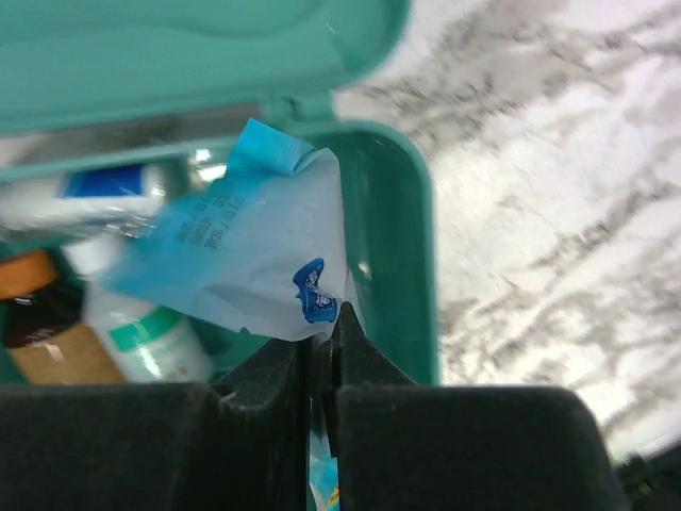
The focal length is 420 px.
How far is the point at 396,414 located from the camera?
33 millimetres

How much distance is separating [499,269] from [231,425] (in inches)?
10.28

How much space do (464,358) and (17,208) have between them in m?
0.277

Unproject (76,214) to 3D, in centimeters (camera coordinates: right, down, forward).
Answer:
(-13.0, -2.1, 20.2)

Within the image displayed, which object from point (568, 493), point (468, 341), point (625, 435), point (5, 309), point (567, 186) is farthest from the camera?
point (625, 435)

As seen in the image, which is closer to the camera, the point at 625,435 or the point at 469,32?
the point at 469,32

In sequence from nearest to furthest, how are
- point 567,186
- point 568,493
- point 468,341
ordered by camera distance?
point 568,493 → point 567,186 → point 468,341

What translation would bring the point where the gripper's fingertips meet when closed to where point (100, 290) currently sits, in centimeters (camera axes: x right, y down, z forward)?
(-11.7, -0.2, 6.3)

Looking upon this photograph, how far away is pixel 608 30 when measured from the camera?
231mm

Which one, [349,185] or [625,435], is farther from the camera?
[625,435]

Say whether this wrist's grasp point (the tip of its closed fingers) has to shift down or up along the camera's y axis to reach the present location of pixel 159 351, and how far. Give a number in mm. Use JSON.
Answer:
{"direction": "down", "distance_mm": 31}

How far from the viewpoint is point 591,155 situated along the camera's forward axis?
0.254 metres

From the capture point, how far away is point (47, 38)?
20.6 cm

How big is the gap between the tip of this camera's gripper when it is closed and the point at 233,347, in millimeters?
137

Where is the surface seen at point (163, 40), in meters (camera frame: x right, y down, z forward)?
(-0.091, -0.110, 0.211)

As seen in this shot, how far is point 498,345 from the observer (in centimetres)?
29.4

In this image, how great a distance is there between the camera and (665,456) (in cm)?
34.7

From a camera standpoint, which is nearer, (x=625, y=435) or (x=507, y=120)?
(x=507, y=120)

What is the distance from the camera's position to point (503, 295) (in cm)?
28.0

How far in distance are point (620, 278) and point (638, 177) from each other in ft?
0.227

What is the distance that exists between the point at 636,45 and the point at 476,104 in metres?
0.097

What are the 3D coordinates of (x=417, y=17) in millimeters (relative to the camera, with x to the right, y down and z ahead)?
(40, -127, 219)

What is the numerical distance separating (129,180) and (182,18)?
86mm

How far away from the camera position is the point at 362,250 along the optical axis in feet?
0.843

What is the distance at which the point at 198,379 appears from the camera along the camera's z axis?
0.236 m

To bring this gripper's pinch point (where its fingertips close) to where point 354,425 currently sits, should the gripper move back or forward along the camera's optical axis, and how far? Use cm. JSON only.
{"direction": "back", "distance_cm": 11.6}
